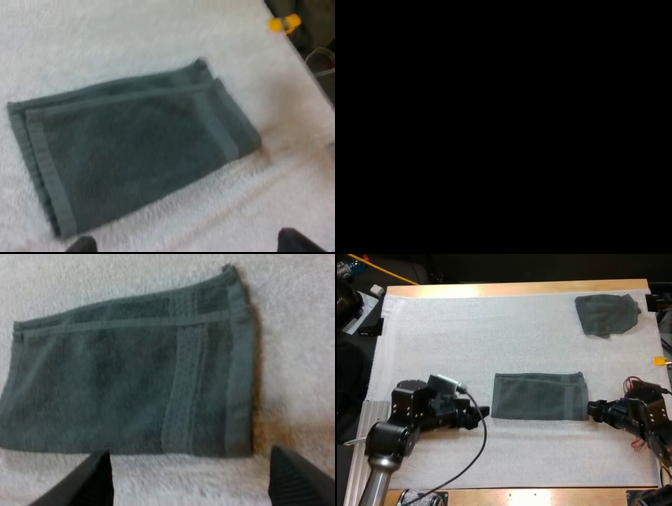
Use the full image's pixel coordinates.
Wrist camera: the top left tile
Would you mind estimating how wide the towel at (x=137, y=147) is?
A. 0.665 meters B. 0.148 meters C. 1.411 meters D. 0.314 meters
B
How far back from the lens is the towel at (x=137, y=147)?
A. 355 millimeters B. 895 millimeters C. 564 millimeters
A
